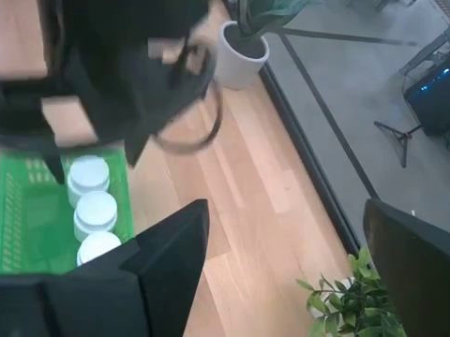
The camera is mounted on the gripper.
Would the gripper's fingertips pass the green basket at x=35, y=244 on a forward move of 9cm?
No.

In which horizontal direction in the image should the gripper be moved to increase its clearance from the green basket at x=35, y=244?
Right.

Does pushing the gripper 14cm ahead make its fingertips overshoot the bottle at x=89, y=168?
No.

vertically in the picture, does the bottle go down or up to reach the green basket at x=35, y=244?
Down.

